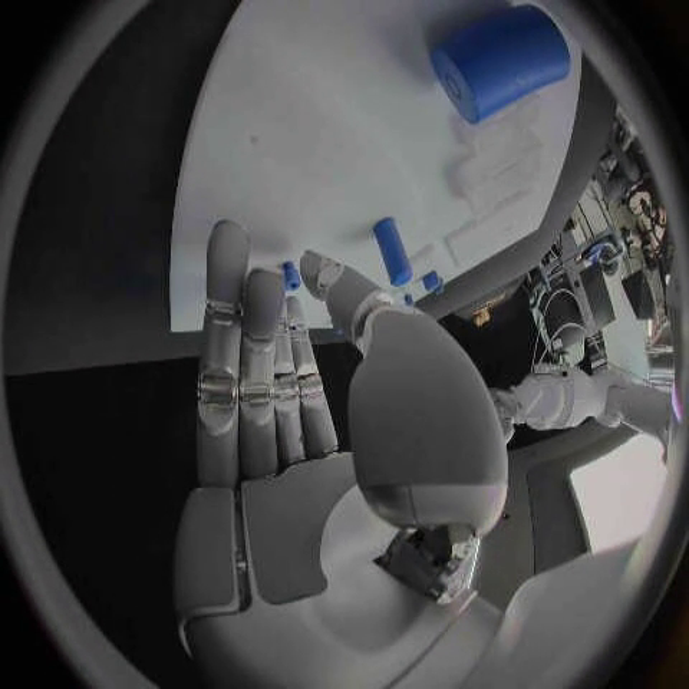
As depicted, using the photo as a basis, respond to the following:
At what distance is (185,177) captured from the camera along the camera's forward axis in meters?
0.064

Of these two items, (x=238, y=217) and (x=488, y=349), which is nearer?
(x=238, y=217)

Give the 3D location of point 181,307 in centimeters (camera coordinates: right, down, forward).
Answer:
(-14.5, -2.7, 14.4)

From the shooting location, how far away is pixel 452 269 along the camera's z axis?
0.884ft

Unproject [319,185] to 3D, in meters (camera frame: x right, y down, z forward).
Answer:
(-0.011, -0.075, 0.101)

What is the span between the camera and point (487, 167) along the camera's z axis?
9.9 cm

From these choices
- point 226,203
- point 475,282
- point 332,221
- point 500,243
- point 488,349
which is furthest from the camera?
point 488,349

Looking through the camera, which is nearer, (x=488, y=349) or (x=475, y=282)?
(x=475, y=282)

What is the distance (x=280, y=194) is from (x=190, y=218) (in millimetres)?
55

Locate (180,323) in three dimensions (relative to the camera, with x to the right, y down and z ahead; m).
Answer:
(-0.166, -0.017, 0.164)

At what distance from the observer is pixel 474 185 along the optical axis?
0.386 feet

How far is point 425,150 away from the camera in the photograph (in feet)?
0.295

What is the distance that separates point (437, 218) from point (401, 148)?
0.085m

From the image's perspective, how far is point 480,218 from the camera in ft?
0.516

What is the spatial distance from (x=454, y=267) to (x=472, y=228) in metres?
0.101

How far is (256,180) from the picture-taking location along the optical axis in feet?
0.275

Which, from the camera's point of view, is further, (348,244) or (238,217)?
(348,244)

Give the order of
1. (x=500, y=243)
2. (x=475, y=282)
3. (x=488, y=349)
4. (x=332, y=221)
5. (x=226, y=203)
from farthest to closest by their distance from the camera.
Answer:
(x=488, y=349), (x=475, y=282), (x=500, y=243), (x=332, y=221), (x=226, y=203)

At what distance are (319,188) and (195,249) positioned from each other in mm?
87

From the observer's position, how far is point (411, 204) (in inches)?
5.19

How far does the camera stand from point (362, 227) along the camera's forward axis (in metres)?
0.146

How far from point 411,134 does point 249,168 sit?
0.089 m

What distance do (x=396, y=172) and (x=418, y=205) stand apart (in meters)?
0.041
